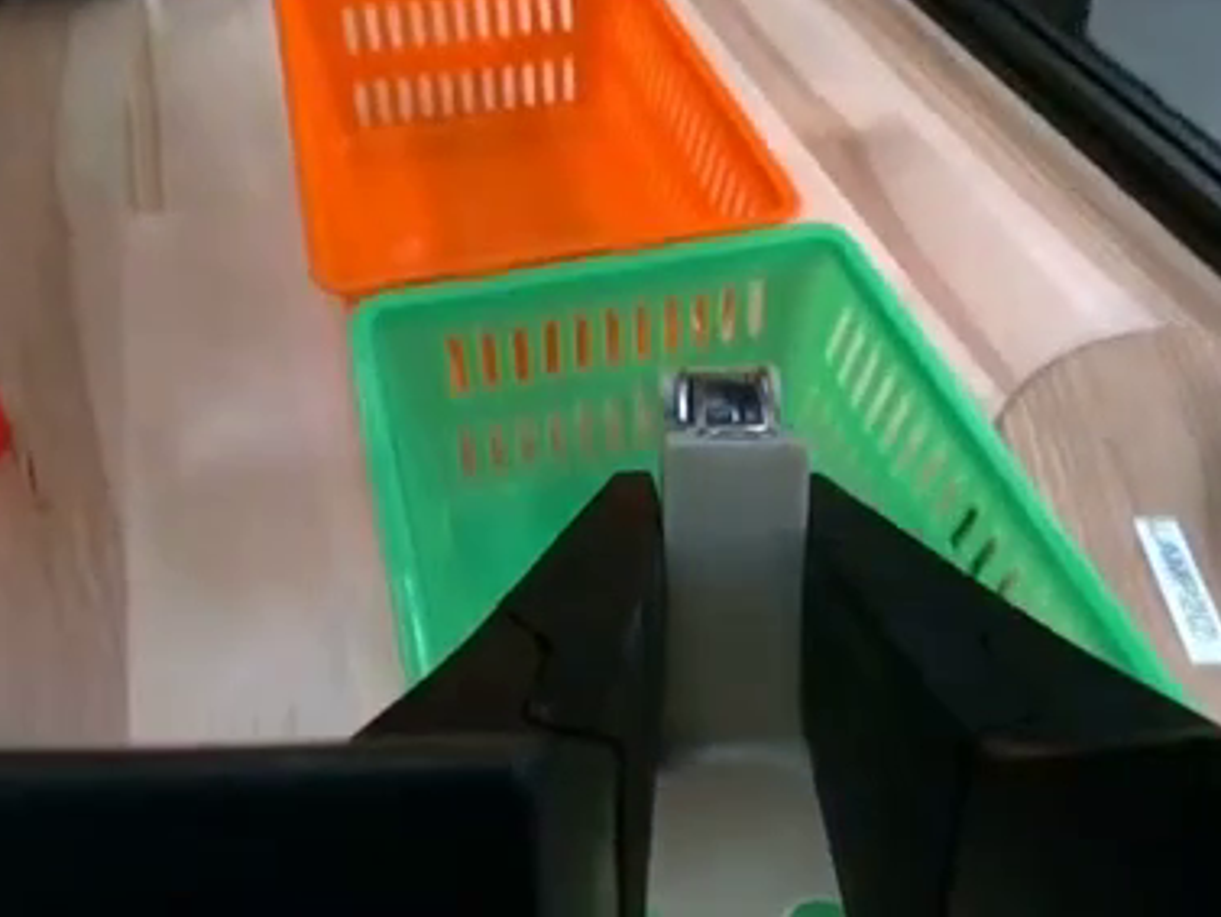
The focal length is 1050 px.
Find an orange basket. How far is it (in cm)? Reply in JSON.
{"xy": [523, 127], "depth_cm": 36.1}
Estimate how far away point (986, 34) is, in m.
0.415
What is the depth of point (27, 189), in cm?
32.9
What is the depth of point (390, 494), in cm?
18.2
